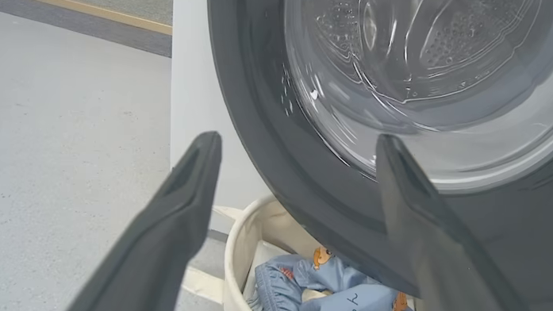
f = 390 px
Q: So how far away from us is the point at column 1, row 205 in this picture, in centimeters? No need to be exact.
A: 76 centimeters
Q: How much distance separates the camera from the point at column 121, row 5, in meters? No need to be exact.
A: 1.25 meters
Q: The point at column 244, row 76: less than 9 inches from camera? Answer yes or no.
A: No
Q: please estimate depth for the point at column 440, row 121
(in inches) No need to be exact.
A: 19 inches
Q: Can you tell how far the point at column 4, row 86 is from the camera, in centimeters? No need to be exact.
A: 107 centimeters
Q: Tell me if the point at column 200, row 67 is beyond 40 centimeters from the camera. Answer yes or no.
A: Yes
